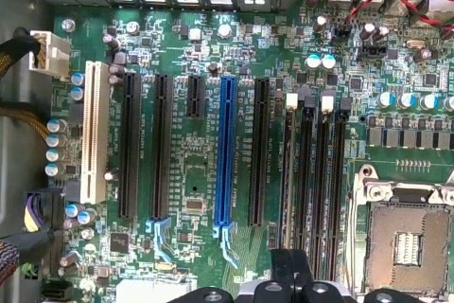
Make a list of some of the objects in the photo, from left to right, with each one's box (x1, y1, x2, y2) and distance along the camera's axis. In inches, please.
1. white expansion slot: [80, 62, 110, 204], 8.7 in
2. black expansion slot: [118, 73, 141, 219], 8.9 in
3. black expansion slot: [150, 75, 173, 220], 8.8 in
4. black expansion slot: [186, 75, 205, 118], 9.0 in
5. blue expansion slot: [214, 76, 237, 230], 8.9 in
6. black expansion slot: [248, 78, 271, 226], 8.9 in
7. black expansion slot: [277, 108, 296, 248], 9.2 in
8. black expansion slot: [294, 97, 315, 250], 8.6 in
9. black memory slot: [309, 113, 332, 278], 8.8 in
10. black expansion slot: [326, 98, 352, 281], 8.5 in

